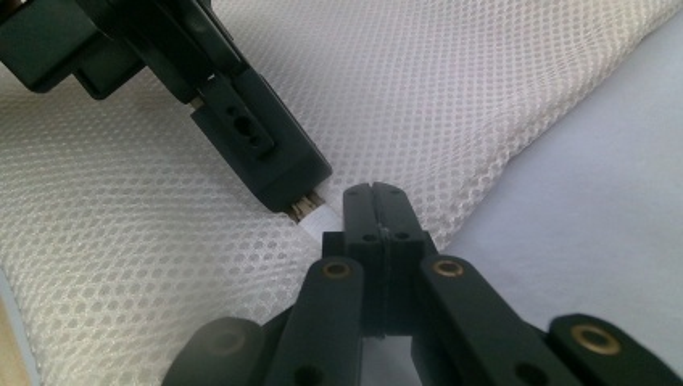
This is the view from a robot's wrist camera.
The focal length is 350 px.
Could you work out the distance between pixel [501, 58] and pixel [517, 190], in centimeters?
Answer: Approximately 6.2cm.
What distance is pixel [517, 190] from the camera at, in centimeters?
Answer: Approximately 13.2cm.
Please tell me the depth of pixel [656, 197] as seen from the camera. Answer in centimeters.
Answer: Approximately 12.7cm.
For the log: distance between pixel [656, 197] and pixel [408, 290], in centimeters?
Answer: Approximately 11.5cm.
